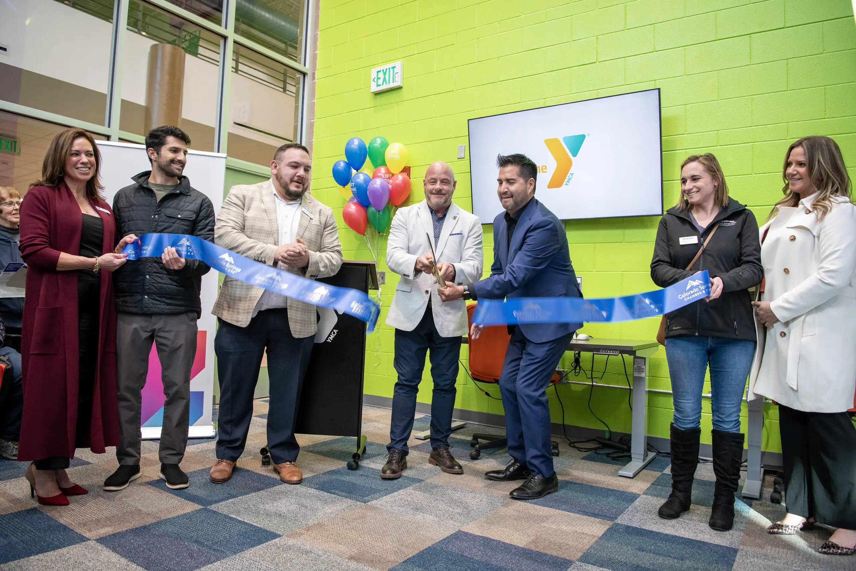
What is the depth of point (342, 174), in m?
4.836
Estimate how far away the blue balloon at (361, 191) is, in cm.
463.7
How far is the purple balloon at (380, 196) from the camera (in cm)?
447.7
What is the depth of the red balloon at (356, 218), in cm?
472.3
